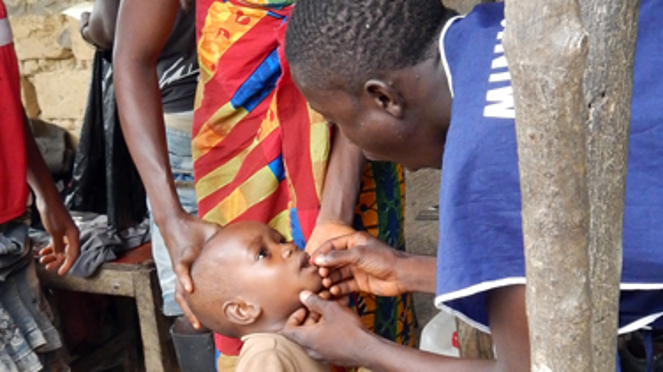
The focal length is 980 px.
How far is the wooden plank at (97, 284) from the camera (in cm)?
368.4
